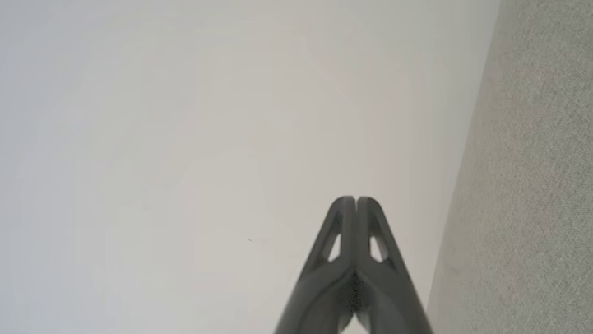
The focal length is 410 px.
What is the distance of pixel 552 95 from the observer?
207 mm

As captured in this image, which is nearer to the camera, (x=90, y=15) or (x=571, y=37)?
(x=571, y=37)

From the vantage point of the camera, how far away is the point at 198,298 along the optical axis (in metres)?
0.775

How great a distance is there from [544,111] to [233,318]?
708 millimetres

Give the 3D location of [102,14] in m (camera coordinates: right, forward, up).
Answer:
(-0.257, 0.559, 0.204)

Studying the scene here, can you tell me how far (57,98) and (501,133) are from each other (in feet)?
1.898

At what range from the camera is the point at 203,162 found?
0.637 m

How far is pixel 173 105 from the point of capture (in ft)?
1.963

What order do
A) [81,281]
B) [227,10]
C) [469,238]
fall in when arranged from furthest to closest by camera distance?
[81,281] > [227,10] > [469,238]

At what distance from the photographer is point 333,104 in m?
0.565

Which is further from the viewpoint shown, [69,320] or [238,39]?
[69,320]

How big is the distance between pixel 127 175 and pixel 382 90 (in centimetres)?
40.4

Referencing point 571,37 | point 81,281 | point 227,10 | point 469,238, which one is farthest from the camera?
point 81,281

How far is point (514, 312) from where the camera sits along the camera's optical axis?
0.259m

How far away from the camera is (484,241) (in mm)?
314

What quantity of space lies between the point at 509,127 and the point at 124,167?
55.4 cm

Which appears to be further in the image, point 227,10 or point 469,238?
point 227,10

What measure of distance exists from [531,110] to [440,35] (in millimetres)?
328

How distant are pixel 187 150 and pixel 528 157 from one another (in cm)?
49.8

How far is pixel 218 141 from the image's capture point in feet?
2.022

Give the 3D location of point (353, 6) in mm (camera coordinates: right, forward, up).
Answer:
(77, 527, 216)

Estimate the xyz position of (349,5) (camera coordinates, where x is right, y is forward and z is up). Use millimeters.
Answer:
(72, 528, 218)

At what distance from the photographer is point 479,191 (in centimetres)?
32.7
